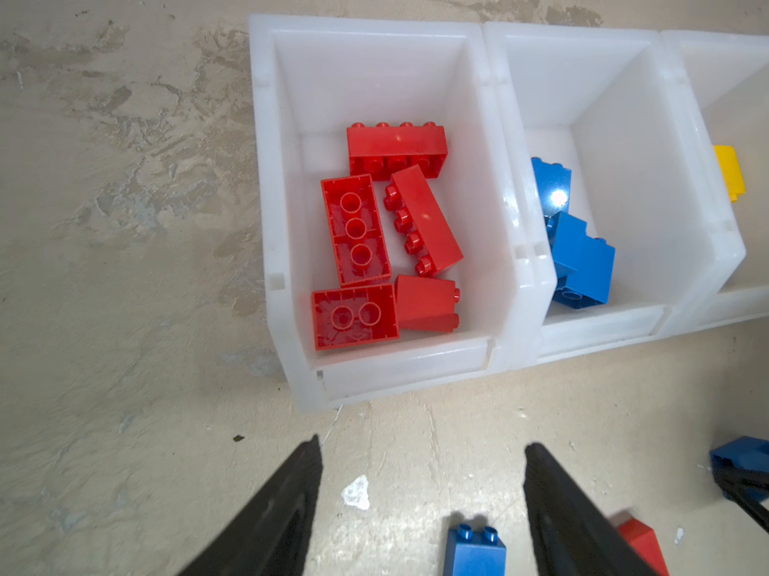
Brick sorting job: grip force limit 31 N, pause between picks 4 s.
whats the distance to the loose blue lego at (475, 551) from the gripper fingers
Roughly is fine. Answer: 134 mm.
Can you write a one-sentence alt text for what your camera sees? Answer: Toy bricks are grouped by colour in white bins, with a few more bricks lying outside them near a robot gripper.
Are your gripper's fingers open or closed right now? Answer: My gripper is open, with its two dark fingers spread apart.
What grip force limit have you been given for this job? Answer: The grip force limit is 31 N.
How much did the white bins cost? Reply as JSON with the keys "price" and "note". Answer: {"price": null, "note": "The photo doesn't show what the bins cost, so I can't tell."}
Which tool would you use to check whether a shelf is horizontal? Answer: A spirit level
